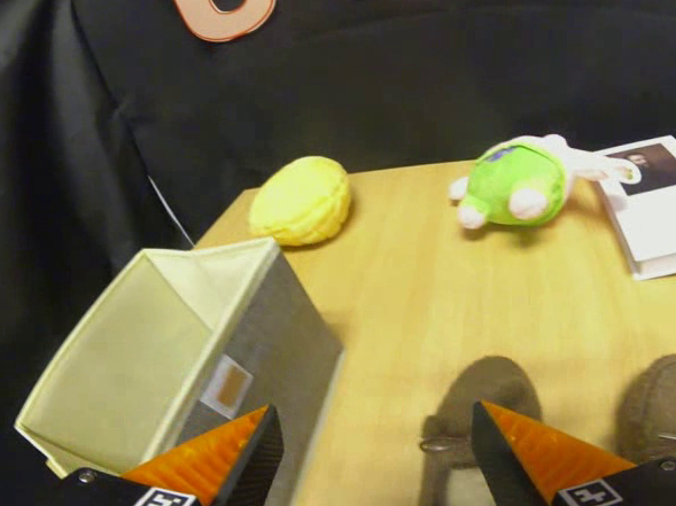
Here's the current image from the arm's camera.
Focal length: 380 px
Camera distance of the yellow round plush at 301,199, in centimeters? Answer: 51.4 cm
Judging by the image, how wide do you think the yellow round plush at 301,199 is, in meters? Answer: 0.150 m
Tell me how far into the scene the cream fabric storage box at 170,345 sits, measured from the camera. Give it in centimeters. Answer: 36.9 cm
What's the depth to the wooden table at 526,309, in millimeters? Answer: 366 mm
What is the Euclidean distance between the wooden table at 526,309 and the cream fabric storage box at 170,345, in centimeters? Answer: 39.1 cm
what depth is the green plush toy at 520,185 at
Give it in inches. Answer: 15.0 in
